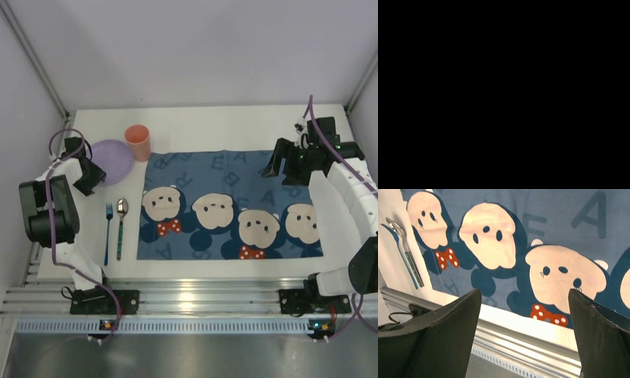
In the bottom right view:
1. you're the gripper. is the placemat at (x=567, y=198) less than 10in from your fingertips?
Yes
